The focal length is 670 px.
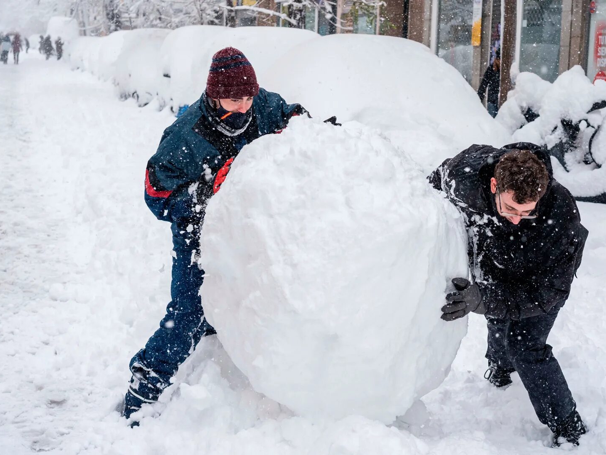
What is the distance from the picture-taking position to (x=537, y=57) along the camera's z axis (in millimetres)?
12496

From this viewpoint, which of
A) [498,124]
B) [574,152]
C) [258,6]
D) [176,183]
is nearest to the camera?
[176,183]

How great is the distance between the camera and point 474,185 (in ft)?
9.58

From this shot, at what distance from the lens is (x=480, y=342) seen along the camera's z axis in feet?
13.9

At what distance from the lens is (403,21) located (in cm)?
1531

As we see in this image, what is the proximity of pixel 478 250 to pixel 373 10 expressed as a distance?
39.1ft

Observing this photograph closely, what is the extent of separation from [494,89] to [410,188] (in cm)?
1080

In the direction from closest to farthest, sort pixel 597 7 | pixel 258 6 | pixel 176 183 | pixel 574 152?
pixel 176 183 < pixel 574 152 < pixel 597 7 < pixel 258 6

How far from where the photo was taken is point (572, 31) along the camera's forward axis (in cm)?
1166

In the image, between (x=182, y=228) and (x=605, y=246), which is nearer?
(x=182, y=228)

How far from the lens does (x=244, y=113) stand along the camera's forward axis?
3114 mm

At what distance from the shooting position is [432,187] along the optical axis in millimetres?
2754

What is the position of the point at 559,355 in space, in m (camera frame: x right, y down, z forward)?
(1.42, 0.71, 3.71)

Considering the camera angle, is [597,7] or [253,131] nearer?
[253,131]

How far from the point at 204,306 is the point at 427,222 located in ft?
3.31

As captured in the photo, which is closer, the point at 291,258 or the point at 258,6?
the point at 291,258

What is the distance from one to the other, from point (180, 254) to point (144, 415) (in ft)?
2.49

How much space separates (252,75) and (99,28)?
131 ft

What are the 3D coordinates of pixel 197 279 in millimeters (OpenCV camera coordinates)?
(-483, 236, 3104)

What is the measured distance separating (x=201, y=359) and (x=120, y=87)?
56.1ft

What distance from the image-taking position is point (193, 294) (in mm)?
3110

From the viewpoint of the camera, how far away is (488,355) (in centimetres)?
360

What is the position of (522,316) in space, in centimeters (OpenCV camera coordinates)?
(92, 37, 280)
